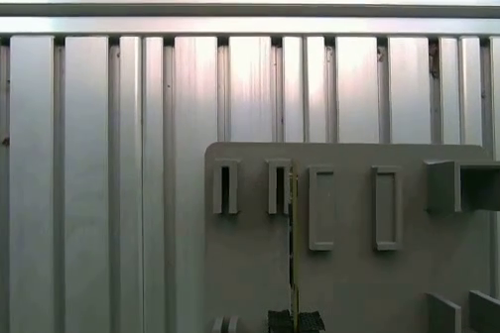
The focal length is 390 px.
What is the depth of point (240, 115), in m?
0.289
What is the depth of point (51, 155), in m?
0.283
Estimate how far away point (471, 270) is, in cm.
28.6
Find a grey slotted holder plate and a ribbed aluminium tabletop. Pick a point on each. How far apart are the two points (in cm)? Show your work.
Grey slotted holder plate: pixel (358, 281), depth ≈ 28.2 cm
Ribbed aluminium tabletop: pixel (81, 233), depth ≈ 28.2 cm
Gap across the image ≈ 20.2 cm
Depth gap = 28.2 - 28.2 = 0.0 cm
Straight-line distance = √(gap across the image² + depth gap²) = √(20.2² + 0.0²) = 20.2 cm
